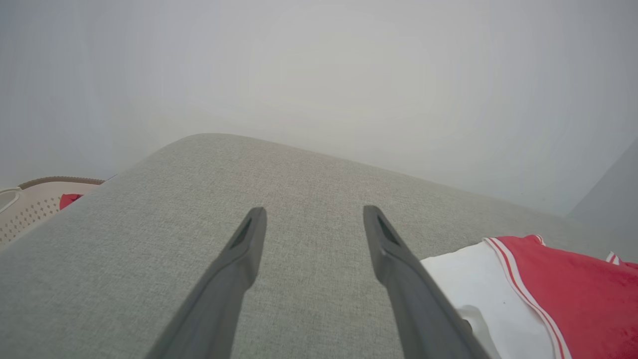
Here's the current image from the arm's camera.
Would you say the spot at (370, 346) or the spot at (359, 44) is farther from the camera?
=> spot at (359, 44)
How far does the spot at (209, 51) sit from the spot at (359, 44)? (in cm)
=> 32.0
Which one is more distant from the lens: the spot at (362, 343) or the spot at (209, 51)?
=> spot at (209, 51)
